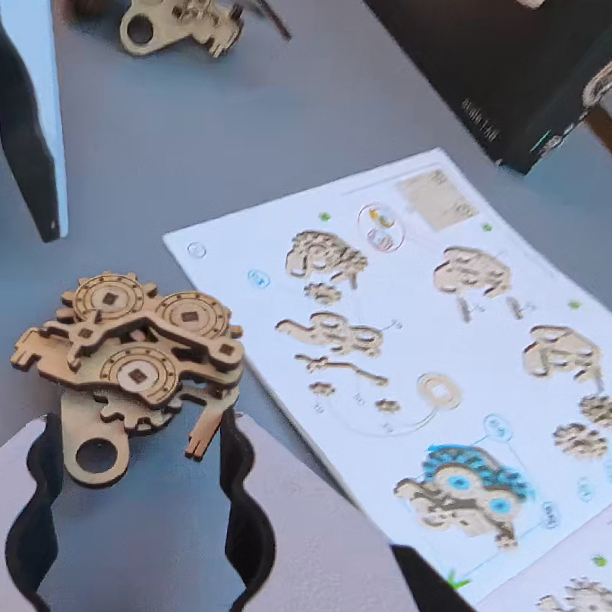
Q: Quick one: depth of the spot at (x=604, y=157)? Give it in inches. Leave out the unit.
A: 13.9
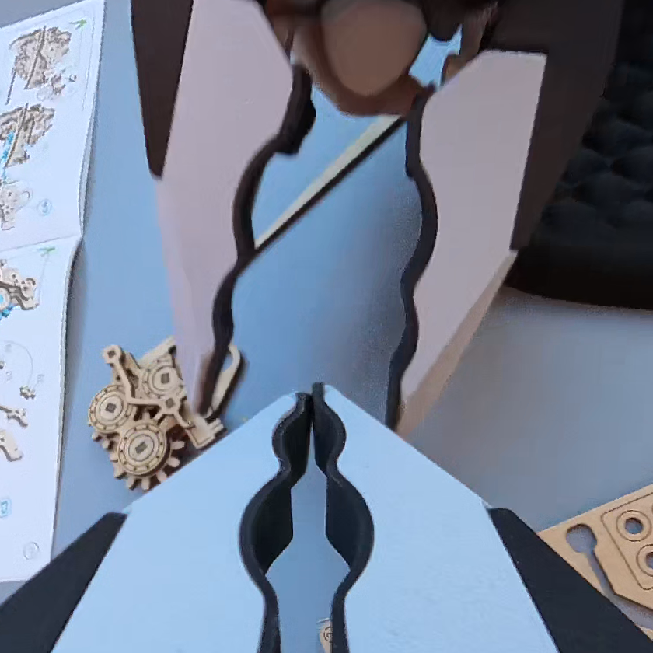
Q: Quick one: depth of the spot at (x=570, y=404)? Give it in inches. Leave out the unit.
A: 8.0
